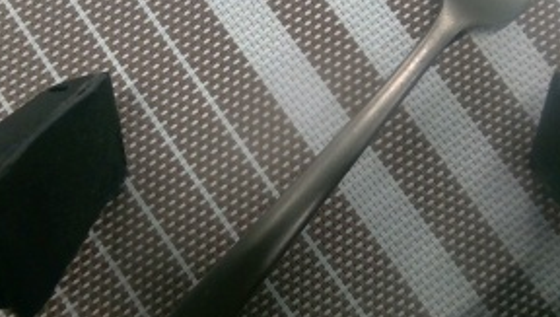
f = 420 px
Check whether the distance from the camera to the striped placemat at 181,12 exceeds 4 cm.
yes
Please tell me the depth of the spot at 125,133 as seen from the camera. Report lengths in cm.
9.5
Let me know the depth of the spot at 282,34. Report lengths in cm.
9.3
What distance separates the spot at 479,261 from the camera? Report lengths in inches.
3.6
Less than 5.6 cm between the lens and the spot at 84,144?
no
